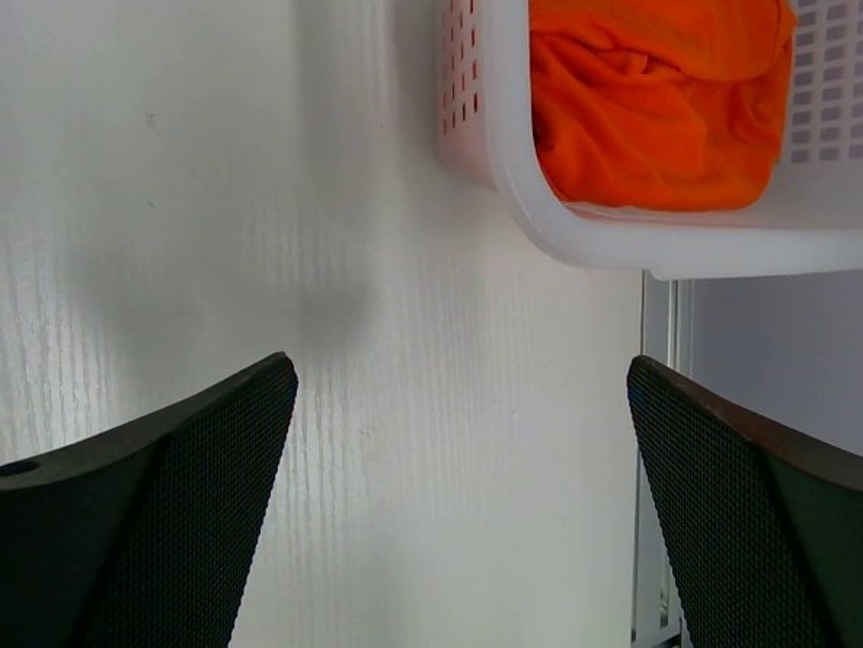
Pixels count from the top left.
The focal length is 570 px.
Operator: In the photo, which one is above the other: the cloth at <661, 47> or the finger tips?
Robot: The cloth at <661, 47>
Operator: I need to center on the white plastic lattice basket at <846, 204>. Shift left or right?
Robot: Right
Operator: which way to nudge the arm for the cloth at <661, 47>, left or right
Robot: Right
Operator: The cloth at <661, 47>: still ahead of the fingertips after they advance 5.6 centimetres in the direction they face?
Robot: Yes
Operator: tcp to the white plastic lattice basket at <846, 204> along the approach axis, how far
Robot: 14.0 centimetres
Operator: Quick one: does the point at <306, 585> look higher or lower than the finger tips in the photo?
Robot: Lower
